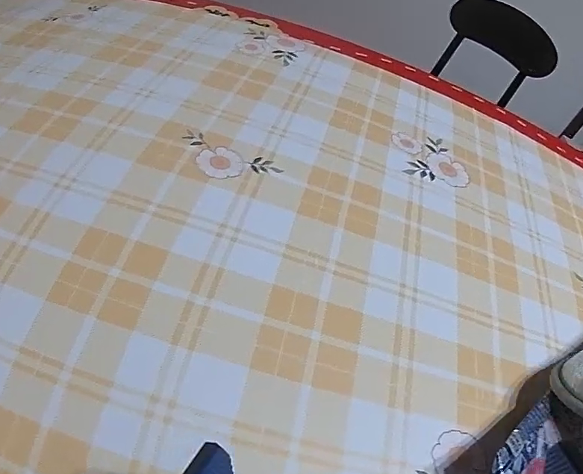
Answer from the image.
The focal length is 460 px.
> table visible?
Yep
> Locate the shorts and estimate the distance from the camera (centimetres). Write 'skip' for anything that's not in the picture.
skip
